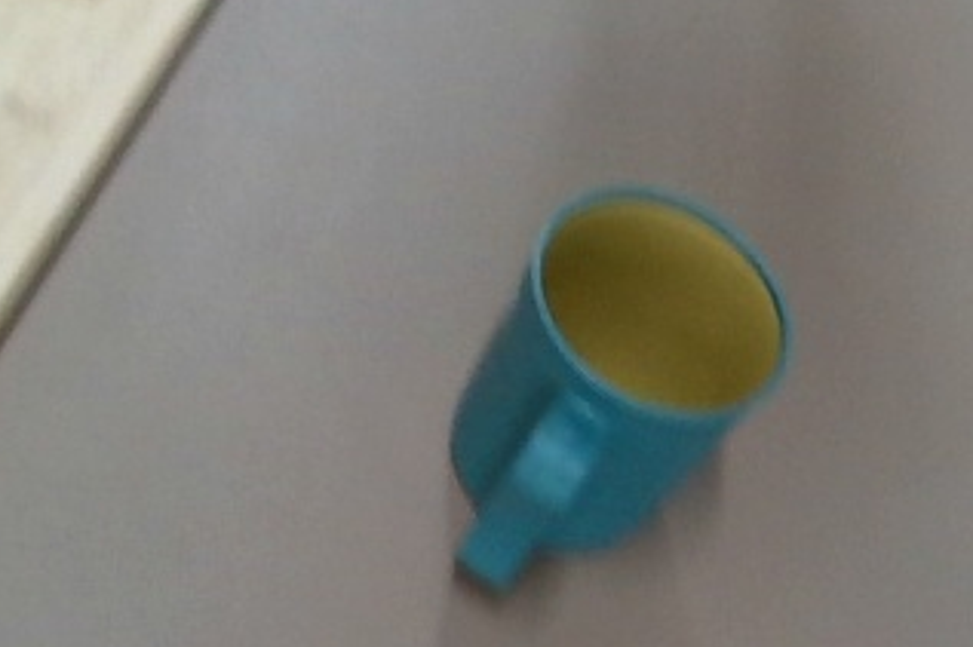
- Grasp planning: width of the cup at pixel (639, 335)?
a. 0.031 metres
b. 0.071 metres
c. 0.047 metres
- b
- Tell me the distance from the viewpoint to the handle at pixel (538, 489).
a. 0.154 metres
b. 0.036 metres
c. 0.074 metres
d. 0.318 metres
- d
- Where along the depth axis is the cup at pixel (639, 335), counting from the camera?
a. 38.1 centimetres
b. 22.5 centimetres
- a
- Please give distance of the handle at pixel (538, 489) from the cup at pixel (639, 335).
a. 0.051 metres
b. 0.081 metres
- b
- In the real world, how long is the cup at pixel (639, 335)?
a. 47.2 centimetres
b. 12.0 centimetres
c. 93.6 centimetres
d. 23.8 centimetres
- b
